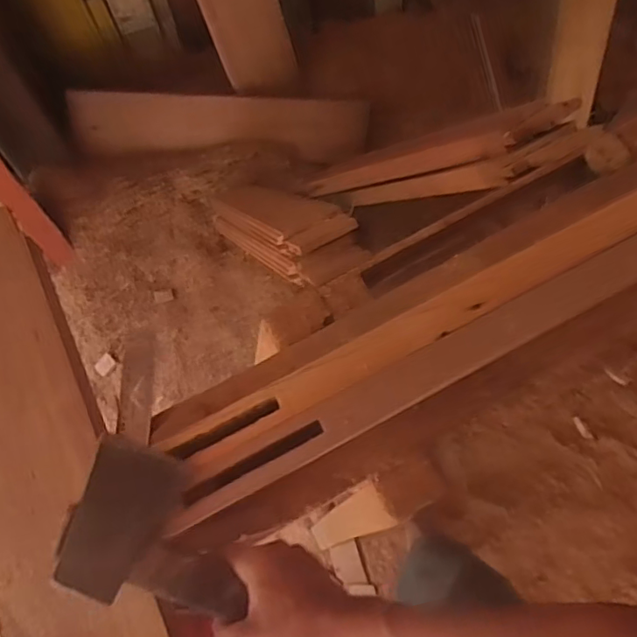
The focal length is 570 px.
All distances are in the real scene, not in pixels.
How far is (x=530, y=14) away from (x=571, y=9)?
0.263 meters

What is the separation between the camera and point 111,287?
3.886 feet

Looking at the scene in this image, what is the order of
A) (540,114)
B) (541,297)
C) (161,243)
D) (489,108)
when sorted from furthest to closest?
(489,108), (161,243), (540,114), (541,297)

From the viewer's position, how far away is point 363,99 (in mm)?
1235

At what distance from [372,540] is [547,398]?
51.7cm

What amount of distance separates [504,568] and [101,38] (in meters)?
1.352

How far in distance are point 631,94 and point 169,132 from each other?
107.9 centimetres

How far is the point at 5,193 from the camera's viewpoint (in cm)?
95.2

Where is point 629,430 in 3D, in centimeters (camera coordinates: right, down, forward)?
(70.9, 25.6, 130.8)

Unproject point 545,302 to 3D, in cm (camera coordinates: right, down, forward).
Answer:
(20.9, -1.5, 52.9)

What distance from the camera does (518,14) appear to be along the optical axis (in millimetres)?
1335

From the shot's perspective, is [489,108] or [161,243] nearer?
[161,243]

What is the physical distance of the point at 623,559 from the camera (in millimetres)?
1205

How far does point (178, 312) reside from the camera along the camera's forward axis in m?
1.228

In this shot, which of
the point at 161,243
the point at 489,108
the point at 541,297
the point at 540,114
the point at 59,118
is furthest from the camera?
the point at 489,108

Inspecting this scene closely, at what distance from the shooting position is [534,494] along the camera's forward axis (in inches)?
49.68

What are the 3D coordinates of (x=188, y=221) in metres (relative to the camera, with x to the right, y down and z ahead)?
(-0.274, -0.204, 1.210)

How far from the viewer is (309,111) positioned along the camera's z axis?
119.4 centimetres

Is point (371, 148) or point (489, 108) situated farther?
point (489, 108)

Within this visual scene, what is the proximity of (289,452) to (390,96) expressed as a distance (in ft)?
3.215

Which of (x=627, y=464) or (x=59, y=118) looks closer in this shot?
(x=59, y=118)

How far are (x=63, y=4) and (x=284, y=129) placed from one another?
1.479 feet

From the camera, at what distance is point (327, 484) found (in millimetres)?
570
